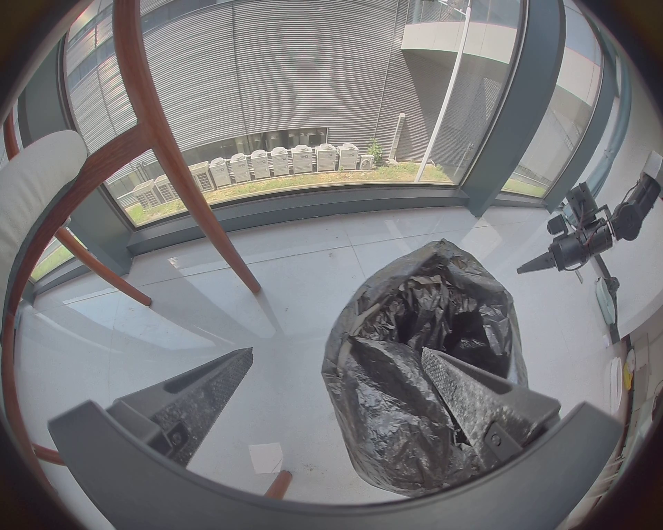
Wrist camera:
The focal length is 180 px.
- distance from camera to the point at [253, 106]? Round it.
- It's roughly 13 inches from the lens.
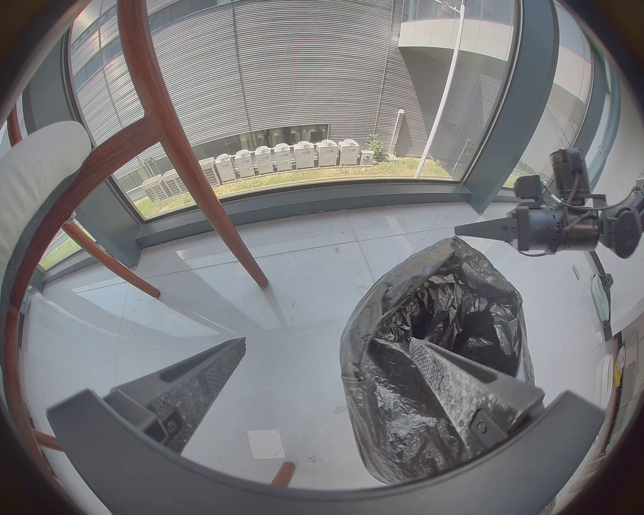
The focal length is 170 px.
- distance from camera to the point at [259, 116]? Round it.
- It's roughly 15 inches from the lens.
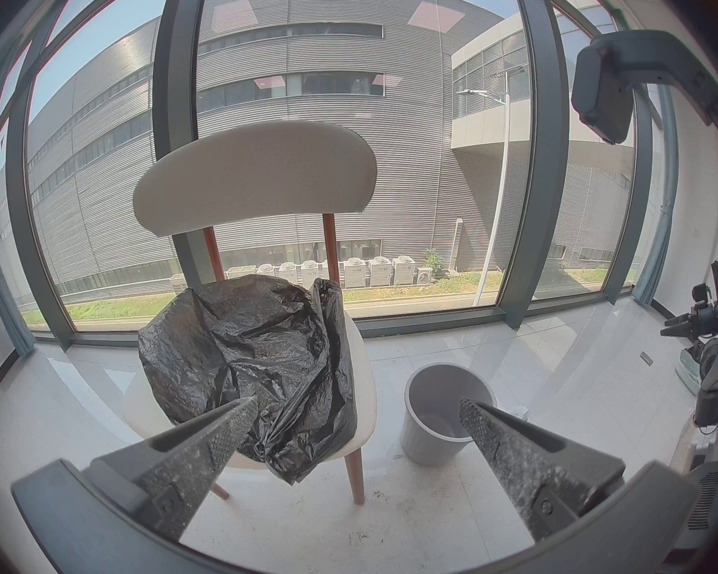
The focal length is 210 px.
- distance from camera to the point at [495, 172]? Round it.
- It's roughly 32 inches from the lens.
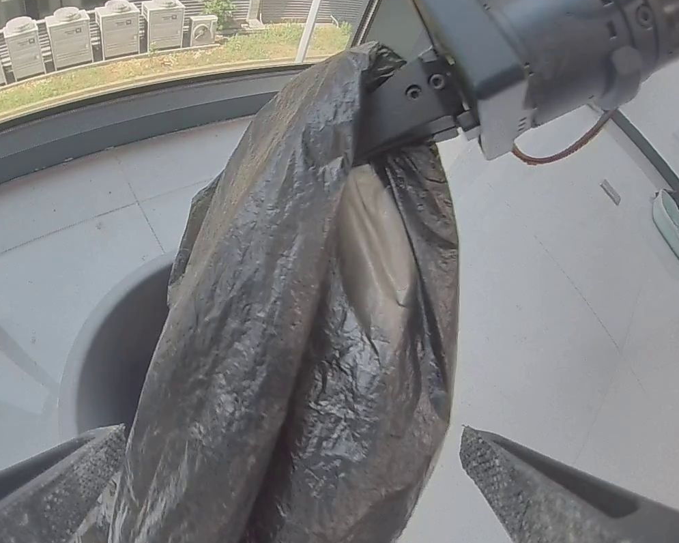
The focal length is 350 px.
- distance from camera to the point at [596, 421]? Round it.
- It's roughly 25 inches from the lens.
